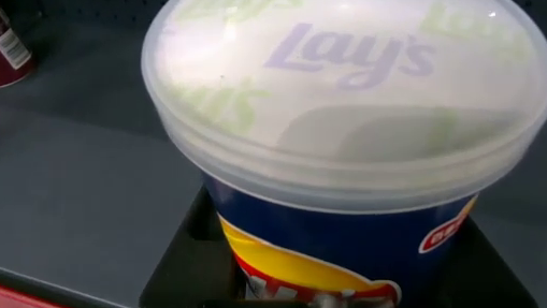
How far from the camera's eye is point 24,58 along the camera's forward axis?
374 millimetres

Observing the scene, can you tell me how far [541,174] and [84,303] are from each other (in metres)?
0.36

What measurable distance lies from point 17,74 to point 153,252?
26.0cm

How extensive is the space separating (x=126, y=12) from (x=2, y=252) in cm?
29.1

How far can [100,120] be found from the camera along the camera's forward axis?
34.4cm

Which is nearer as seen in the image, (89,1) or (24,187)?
(24,187)

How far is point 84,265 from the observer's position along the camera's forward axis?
253 millimetres

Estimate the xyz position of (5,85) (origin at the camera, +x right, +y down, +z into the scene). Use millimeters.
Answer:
(-272, -70, 373)

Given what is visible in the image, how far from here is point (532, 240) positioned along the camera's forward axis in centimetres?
25.0

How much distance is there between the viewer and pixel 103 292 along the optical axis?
0.24m

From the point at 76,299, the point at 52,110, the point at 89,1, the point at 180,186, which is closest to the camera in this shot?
the point at 76,299

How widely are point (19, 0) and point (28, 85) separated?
14.2 centimetres

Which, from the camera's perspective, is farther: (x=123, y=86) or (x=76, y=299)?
(x=123, y=86)

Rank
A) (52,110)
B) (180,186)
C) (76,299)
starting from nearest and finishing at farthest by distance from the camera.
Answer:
(76,299), (180,186), (52,110)

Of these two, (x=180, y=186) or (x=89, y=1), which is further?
(x=89, y=1)

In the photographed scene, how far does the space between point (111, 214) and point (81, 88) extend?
16.5 centimetres

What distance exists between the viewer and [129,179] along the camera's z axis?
0.981 feet

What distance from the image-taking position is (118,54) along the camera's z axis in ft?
1.34

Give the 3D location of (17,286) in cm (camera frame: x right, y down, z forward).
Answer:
(-17.4, 9.0, 25.2)

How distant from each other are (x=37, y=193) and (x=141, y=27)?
23.4cm

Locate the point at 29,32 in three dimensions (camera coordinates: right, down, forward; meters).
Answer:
(-0.286, -0.143, 0.429)

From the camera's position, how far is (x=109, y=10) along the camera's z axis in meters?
0.43

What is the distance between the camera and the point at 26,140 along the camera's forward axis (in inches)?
12.98
